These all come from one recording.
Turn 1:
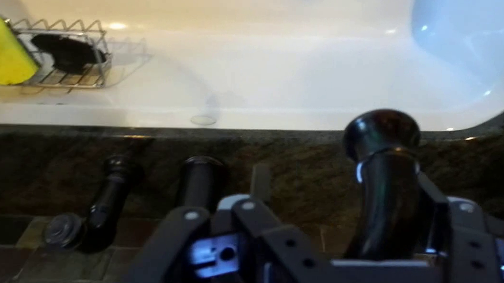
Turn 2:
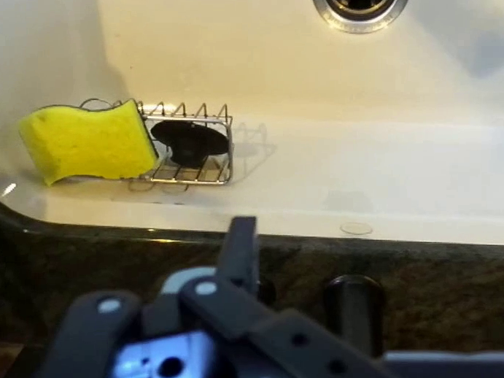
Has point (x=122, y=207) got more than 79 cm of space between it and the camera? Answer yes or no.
no
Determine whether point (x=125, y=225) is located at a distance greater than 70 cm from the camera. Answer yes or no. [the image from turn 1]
no
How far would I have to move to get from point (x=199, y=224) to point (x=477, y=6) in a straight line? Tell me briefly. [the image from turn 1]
Around 46.6 cm, point to point.
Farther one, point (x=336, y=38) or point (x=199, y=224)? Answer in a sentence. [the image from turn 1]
Point (x=336, y=38) is more distant.
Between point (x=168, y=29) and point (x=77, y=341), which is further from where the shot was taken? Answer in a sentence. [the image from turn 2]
My answer is point (x=168, y=29).
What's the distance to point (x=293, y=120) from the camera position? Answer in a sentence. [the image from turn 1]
The depth is 42.1 cm.
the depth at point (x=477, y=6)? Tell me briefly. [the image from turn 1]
42.1 cm from the camera.
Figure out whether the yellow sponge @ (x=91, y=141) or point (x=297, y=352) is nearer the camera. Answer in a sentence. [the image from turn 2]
It's point (x=297, y=352).
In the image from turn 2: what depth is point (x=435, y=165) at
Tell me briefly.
57.6 cm.
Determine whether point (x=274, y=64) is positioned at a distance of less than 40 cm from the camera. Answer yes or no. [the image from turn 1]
no
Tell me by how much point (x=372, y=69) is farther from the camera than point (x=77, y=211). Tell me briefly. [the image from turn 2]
Estimated 8.3 cm.
